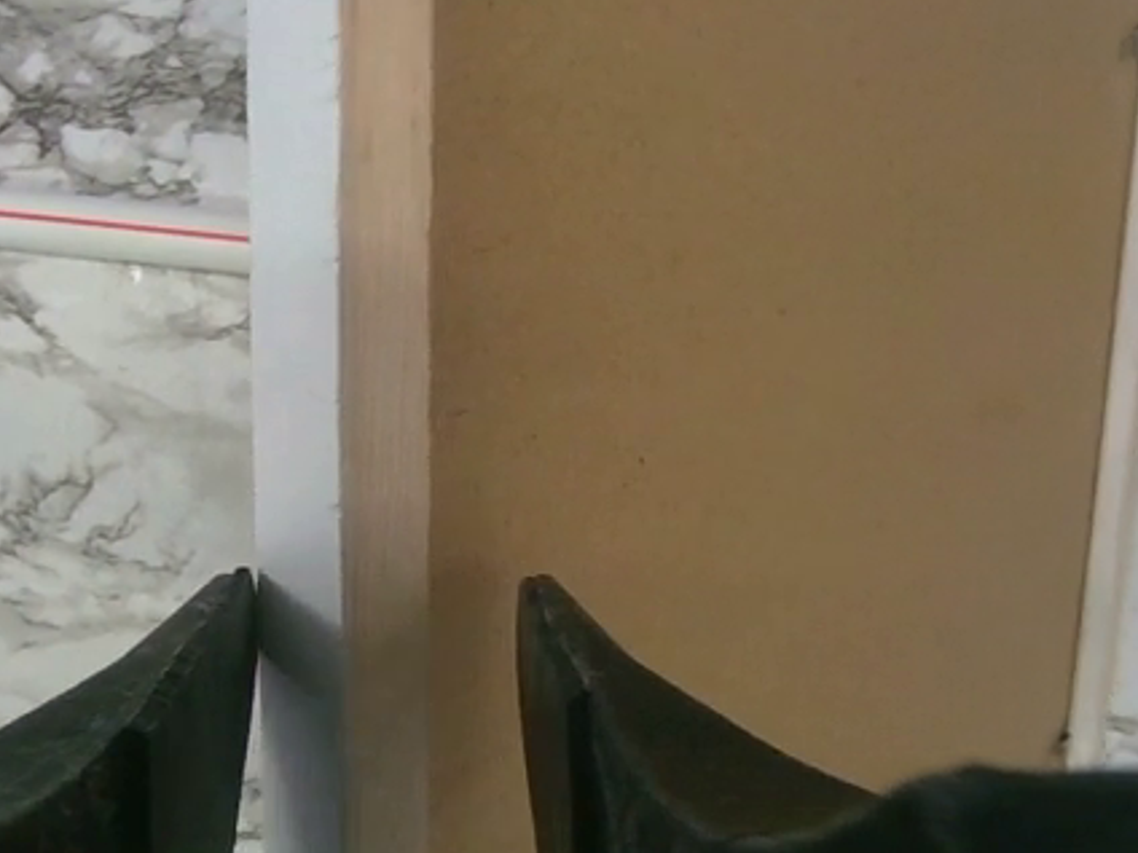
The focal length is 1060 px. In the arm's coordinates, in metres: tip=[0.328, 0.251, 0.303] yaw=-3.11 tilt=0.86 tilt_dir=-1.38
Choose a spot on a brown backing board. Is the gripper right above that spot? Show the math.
Brown backing board: pixel (790, 73)
Where the gripper would land: (386, 601)
Error right in the image ≈ 0.065 m
Error up in the image ≈ 0.091 m
Image right, in the arm's axes = (cos(yaw), sin(yaw)) = (cos(-3.11), sin(-3.11)) = (-1.000, -0.032)
Image up, in the arm's axes = (-sin(yaw), cos(yaw)) = (0.032, -1.000)
Move = error right × image right + error up × image up = 0.065 × (-1.000, -0.032) + 0.091 × (0.032, -1.000) = (-0.062, -0.093) m
Target = tip + move = (0.328, 0.251) + (-0.062, -0.093) = (0.266, 0.158) m
Distance to move = √((-0.062)² + (-0.093)²) = 0.112 m
Lined up (within 0.02 m)? 0.112 ≥ 0.02, so no
